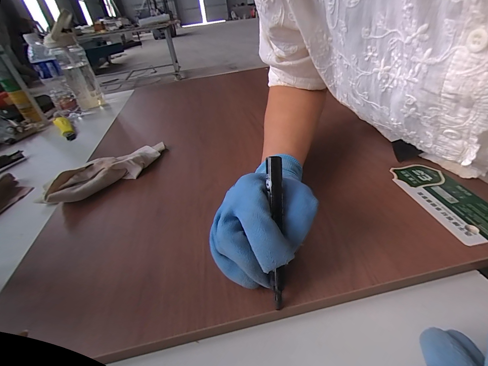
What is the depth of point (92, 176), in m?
0.374
